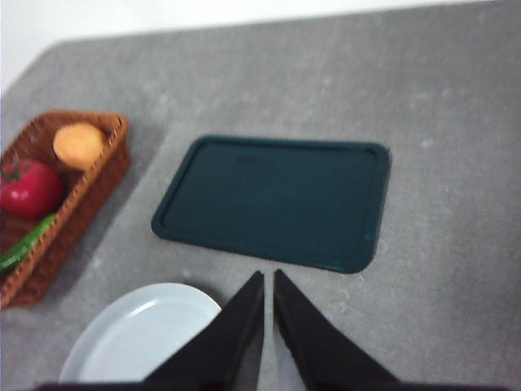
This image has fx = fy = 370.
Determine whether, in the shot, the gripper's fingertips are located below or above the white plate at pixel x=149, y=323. In the shot, the gripper's fingertips are above the white plate at pixel x=149, y=323.
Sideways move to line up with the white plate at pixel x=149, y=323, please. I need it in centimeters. Looks like 12.2 cm to the left.
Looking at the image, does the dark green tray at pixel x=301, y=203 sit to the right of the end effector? Yes
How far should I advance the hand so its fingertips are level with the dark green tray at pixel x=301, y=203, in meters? About 0.281 m.
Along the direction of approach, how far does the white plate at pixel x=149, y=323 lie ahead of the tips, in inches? About 8.0 in, forward only.
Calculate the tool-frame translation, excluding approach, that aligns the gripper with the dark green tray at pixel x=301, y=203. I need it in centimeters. Move 3.9 cm to the right and 8.8 cm down.
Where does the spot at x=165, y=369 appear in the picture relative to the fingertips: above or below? In the picture, the spot at x=165, y=369 is below the fingertips.
